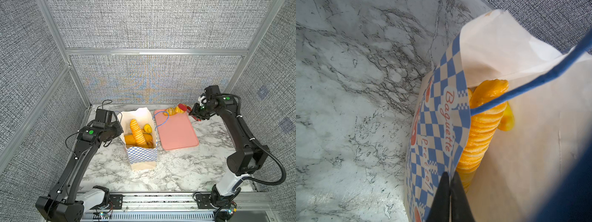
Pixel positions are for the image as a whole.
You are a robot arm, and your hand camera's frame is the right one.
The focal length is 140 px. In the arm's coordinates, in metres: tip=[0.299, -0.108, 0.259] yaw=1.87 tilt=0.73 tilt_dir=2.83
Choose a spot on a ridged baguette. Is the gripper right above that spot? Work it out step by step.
Ridged baguette: pixel (481, 133)
Going straight down, the gripper lands at: (441, 175)
Offset right in the picture: about 0.077 m
Offset up in the picture: about 0.018 m
Picture right, in the arm's axes = (cos(yaw), sin(yaw)) = (cos(1.87), sin(1.87)) = (-0.295, 0.956)
Picture up, in the arm's axes = (-sin(yaw), cos(yaw)) = (-0.956, -0.295)
Move = offset right * picture right + offset up * picture up = 0.077 * (-0.295, 0.956) + 0.018 * (-0.956, -0.295) = (-0.040, 0.068) m
Target = tip + move = (0.299, -0.108) + (-0.040, 0.068) = (0.259, -0.040) m
Length of the move = sqrt((-0.040)^2 + 0.068^2) = 0.079 m
Lined up (within 0.02 m)? 0.079 >= 0.02, so no
